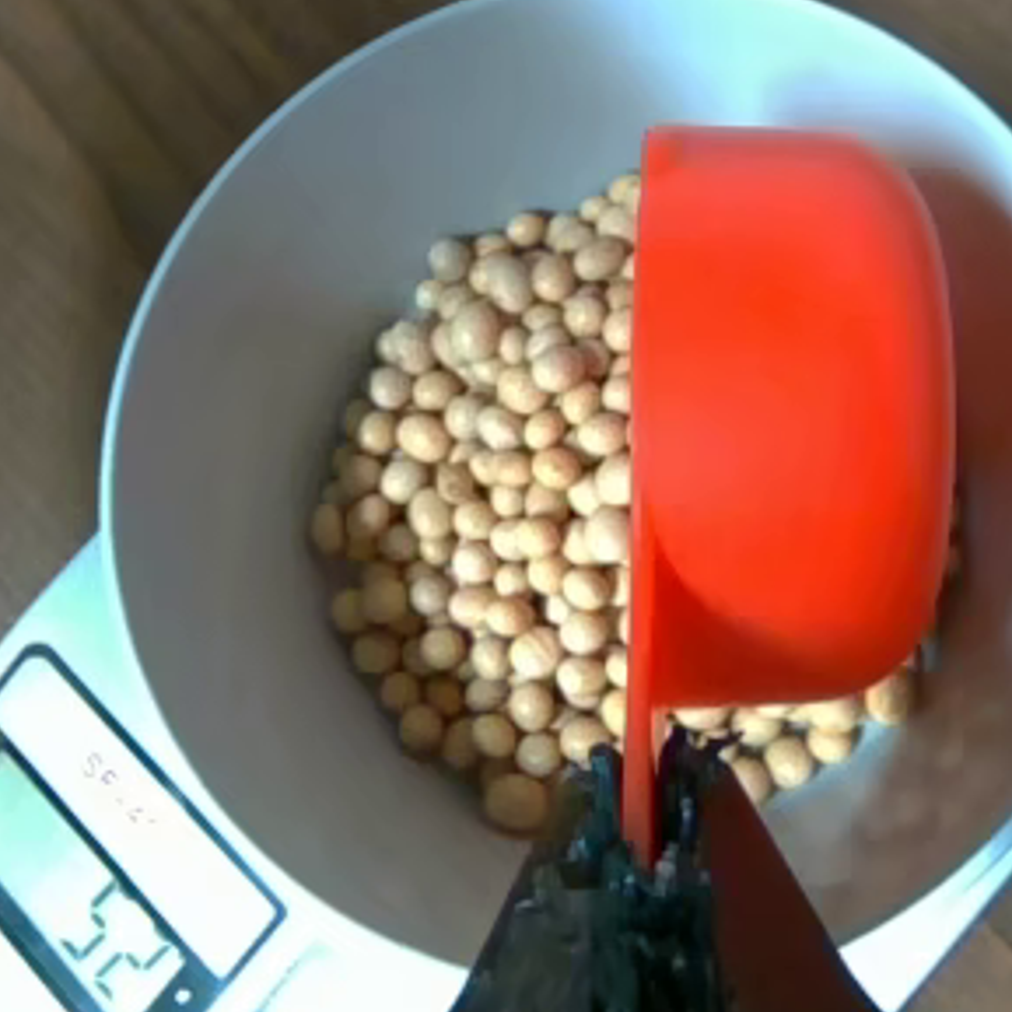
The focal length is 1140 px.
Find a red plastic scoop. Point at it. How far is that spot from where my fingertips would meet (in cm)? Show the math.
Where the fingertips would meet: at (613, 873), depth ≈ 9.5 cm
Red plastic scoop: at (793, 337), depth ≈ 9.8 cm
Ahead = object depth - fingertip depth = 9.8 - 9.5 = 0.3 cm
Right of the fingertips ≈ 1.6 cm
Down from the fingertips ≈ -4.5 cm
Total distance = √(ahead² + right² + down²) = √(0.3² + 1.6² + (-4.5)²) = 4.8 cm
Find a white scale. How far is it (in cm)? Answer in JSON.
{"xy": [124, 964], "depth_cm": 19.0}
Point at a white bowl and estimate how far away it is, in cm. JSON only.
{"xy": [481, 113], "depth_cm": 15.7}
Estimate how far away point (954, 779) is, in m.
0.13
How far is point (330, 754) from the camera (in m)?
0.15
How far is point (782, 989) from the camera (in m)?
0.06
